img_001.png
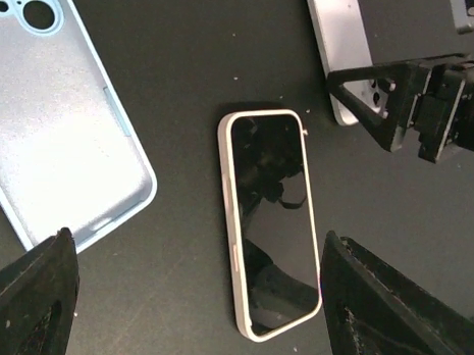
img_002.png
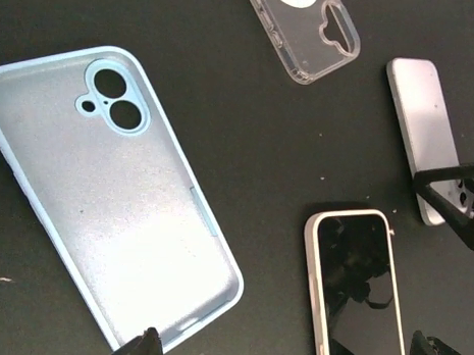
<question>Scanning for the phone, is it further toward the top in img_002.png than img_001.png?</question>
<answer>no</answer>
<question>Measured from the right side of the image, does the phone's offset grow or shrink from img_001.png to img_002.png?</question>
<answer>shrink</answer>
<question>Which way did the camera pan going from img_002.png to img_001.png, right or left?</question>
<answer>right</answer>
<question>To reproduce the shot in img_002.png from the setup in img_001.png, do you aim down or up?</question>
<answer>up</answer>
